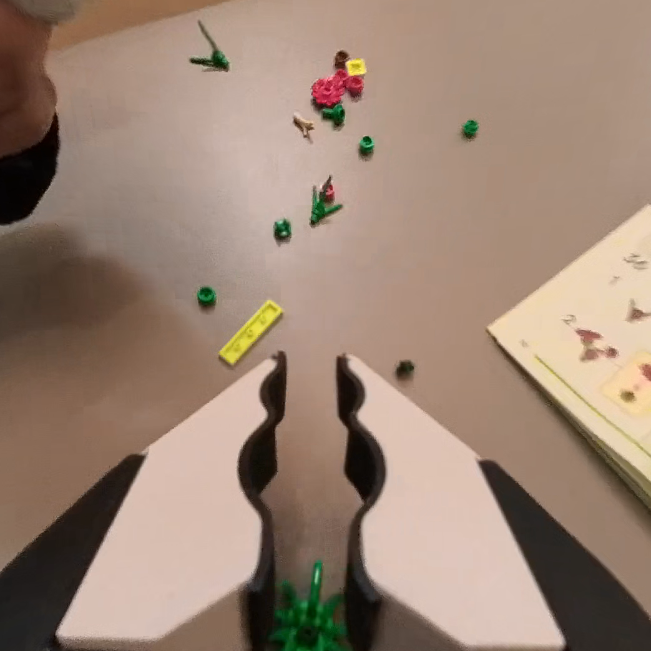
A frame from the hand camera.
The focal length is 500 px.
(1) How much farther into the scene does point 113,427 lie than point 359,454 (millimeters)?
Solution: 91 mm
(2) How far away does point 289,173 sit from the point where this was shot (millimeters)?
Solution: 244 mm
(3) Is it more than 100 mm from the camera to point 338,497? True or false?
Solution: True
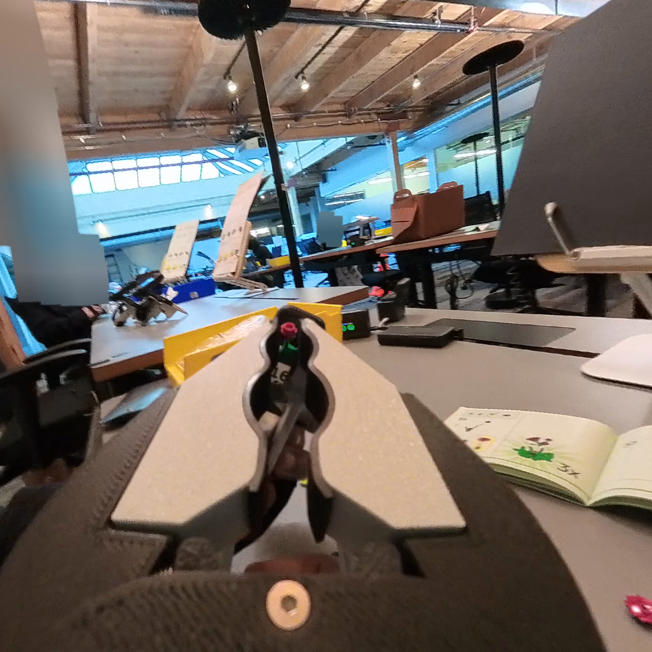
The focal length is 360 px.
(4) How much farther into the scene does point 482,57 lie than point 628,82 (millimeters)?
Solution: 2515 mm
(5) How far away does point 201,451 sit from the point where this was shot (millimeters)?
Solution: 73 mm
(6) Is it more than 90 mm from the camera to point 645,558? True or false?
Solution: True
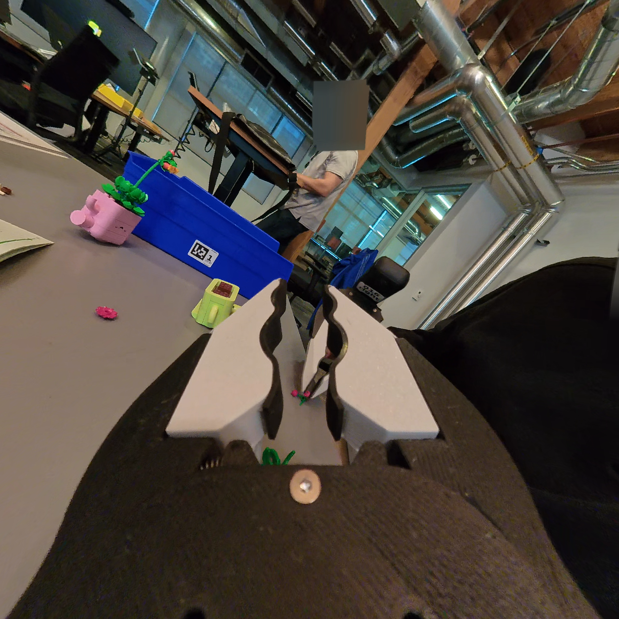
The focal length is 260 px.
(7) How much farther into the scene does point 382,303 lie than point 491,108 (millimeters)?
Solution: 1234 mm
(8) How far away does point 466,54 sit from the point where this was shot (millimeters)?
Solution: 2125 mm
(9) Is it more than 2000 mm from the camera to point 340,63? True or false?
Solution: True
